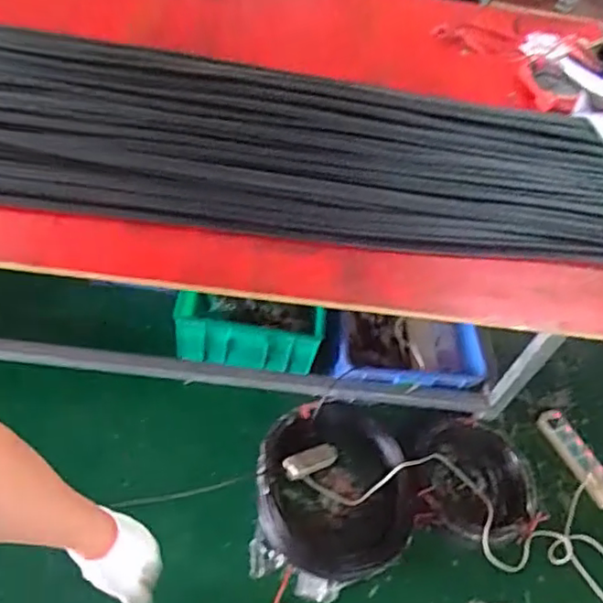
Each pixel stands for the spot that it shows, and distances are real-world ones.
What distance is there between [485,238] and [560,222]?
15.5cm

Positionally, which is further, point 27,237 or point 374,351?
point 374,351

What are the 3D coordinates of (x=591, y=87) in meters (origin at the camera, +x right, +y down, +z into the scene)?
(0.767, -0.568, 1.587)

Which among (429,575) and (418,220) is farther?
(429,575)

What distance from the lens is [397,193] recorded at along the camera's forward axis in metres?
1.207

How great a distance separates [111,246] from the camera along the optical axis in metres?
1.072

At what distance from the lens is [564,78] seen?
5.099 ft

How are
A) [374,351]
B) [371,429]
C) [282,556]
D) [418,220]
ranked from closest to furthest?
[418,220] < [282,556] < [371,429] < [374,351]

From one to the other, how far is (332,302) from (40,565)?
89.9 centimetres

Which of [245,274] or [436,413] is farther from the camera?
[436,413]

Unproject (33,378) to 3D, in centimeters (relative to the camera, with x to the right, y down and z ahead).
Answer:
(-70.7, 20.2, 156.5)

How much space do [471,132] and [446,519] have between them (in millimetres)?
967

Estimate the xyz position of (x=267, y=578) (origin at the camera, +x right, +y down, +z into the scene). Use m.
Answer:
(-0.083, 0.672, 1.471)

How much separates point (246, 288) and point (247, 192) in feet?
0.692

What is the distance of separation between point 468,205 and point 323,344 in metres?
0.642

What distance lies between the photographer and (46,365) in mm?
1579

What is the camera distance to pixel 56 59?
1.208 meters

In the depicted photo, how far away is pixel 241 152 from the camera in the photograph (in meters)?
1.197

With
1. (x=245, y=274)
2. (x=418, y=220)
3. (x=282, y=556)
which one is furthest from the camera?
(x=282, y=556)

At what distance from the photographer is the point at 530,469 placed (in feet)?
5.705

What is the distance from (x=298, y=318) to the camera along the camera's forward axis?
177.1 cm

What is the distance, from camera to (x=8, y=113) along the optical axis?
3.697 ft

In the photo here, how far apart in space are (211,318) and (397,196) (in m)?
0.686
